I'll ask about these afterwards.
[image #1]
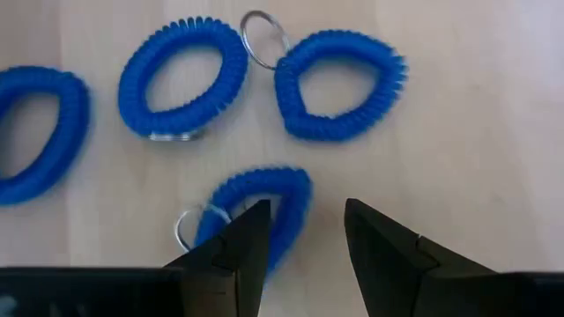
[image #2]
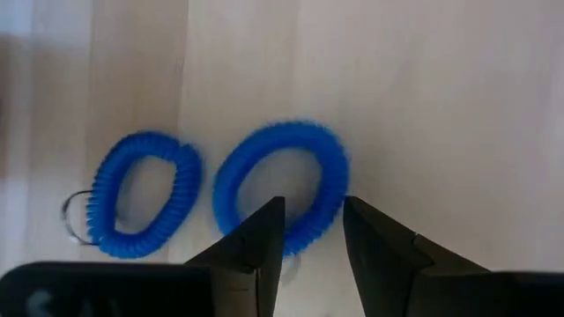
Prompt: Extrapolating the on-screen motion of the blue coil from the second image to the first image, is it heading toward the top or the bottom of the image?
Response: the top

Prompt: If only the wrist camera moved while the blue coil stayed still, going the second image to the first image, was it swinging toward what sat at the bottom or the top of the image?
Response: the bottom

